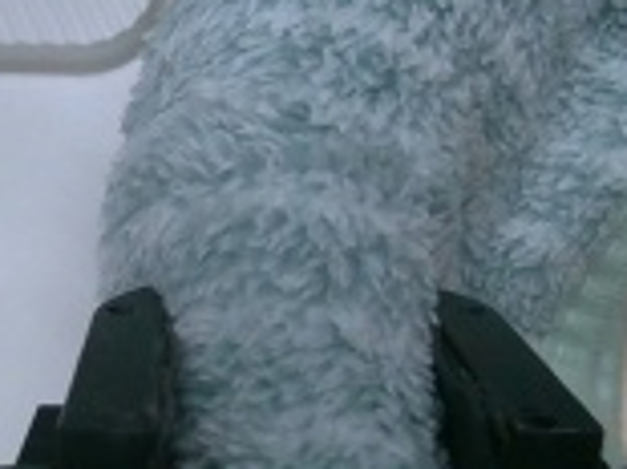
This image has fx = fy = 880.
the depth at the cloth at (366,119)? Use millimeters.
89 millimeters
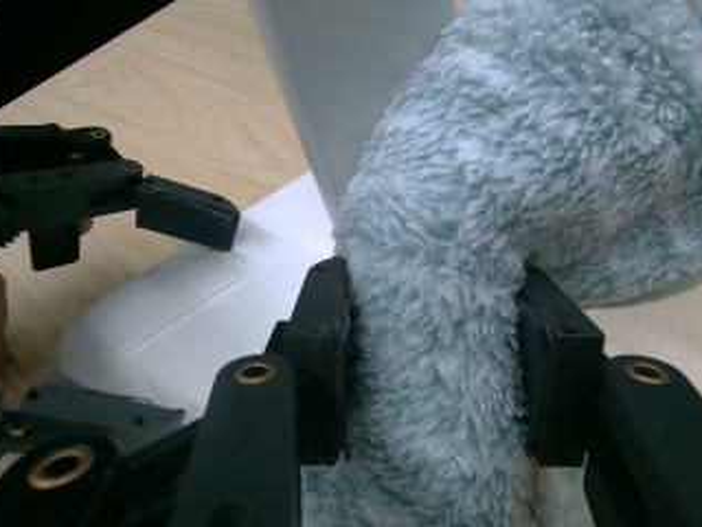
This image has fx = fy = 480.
the depth at point (42,222)? Use millimeters.
180 millimeters
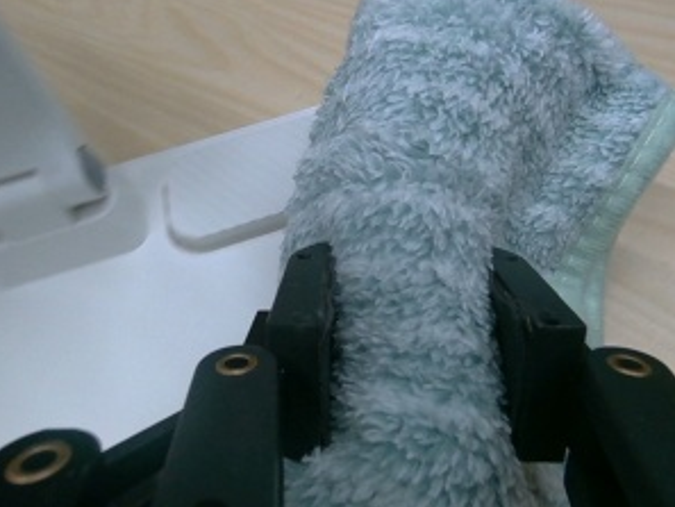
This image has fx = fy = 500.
the depth at the pale green fluffy terry cloth at (469,126)? Use millimeters.
89 millimeters
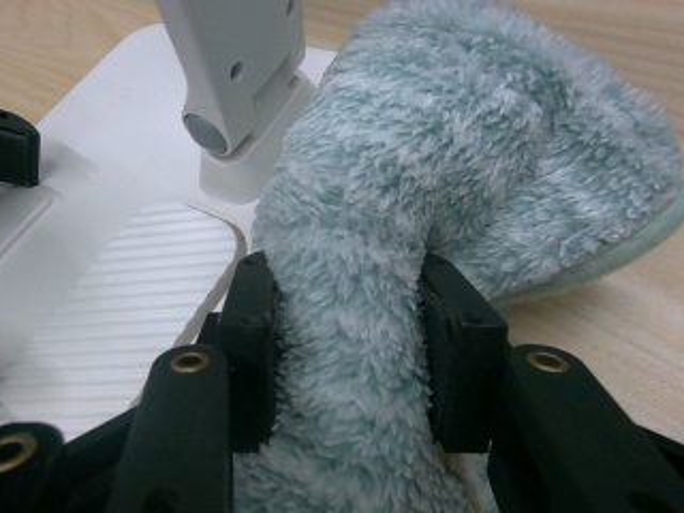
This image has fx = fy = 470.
the depth at the fluffy pale blue-green cloth at (469,150)? Use millimeters.
80 millimeters
